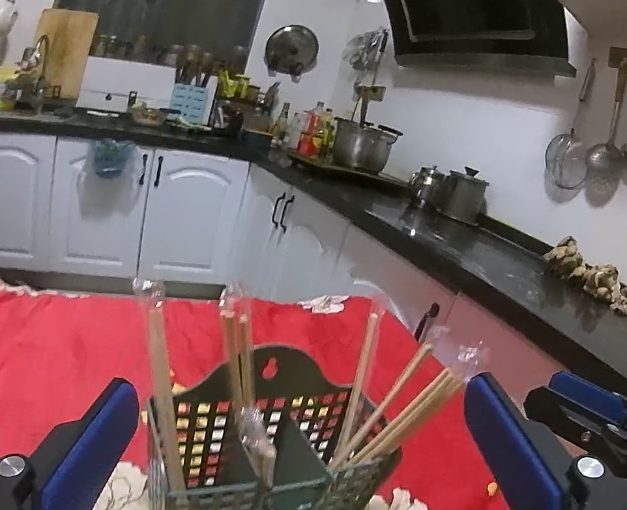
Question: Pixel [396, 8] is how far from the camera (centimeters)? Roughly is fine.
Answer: 146

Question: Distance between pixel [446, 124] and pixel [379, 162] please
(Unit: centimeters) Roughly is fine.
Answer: 32

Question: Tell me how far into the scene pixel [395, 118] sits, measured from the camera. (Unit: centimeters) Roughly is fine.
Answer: 175

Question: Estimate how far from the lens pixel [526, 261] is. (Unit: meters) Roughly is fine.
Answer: 0.89

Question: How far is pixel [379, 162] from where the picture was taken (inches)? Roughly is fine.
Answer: 57

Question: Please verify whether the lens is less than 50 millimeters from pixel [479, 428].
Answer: Nope.

